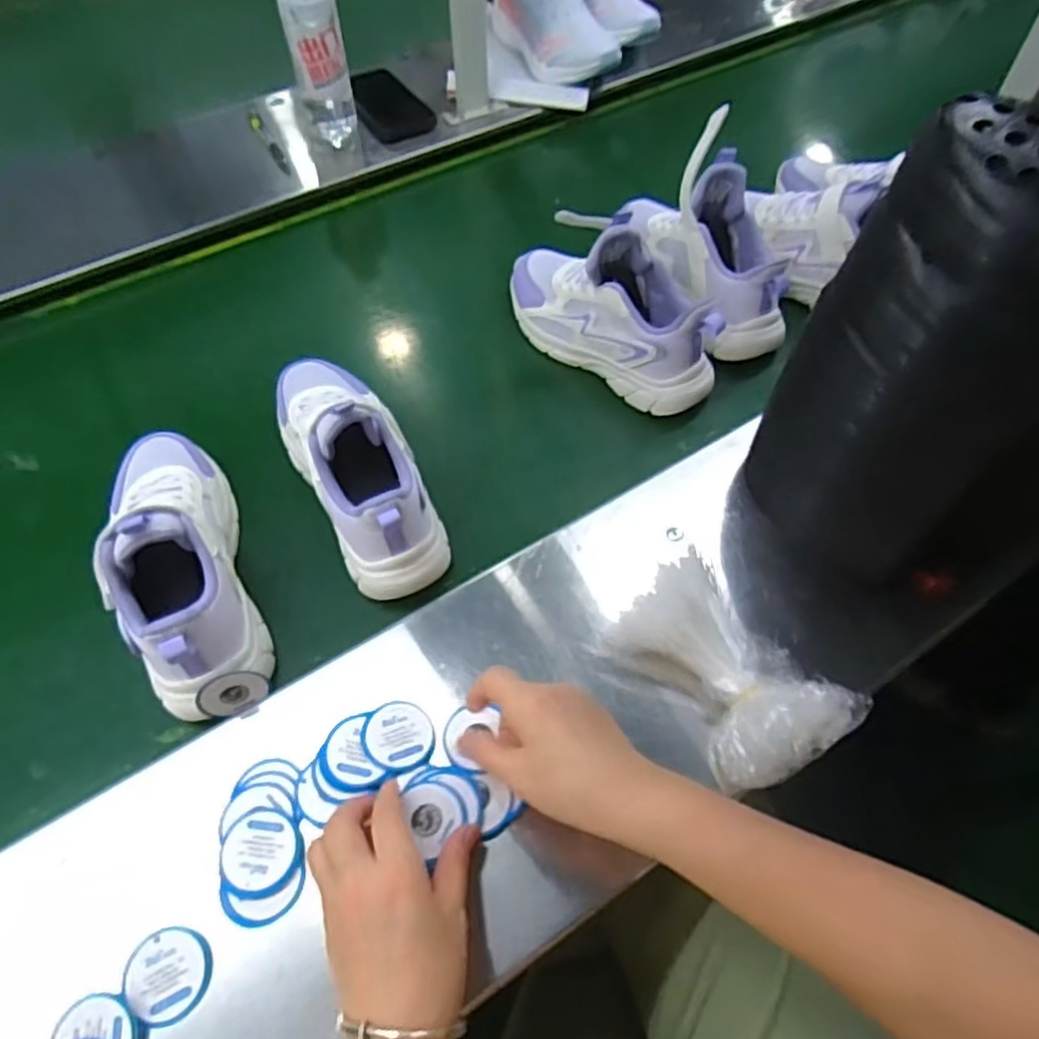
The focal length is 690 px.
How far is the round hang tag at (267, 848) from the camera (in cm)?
43.4
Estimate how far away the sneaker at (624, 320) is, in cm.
65.7
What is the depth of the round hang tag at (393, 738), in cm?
47.2
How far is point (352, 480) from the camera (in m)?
0.53
